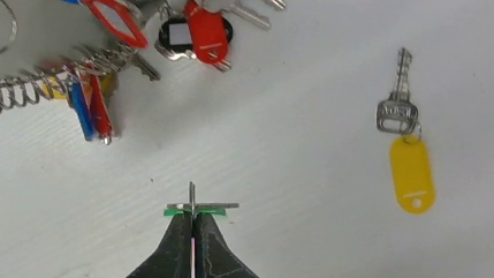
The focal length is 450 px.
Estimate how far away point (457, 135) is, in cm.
27.2
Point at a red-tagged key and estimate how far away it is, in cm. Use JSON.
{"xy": [206, 24], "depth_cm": 28.3}
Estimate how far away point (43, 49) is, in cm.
17.5
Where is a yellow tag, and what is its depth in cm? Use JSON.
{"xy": [409, 152], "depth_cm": 27.3}
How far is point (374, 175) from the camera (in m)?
0.279
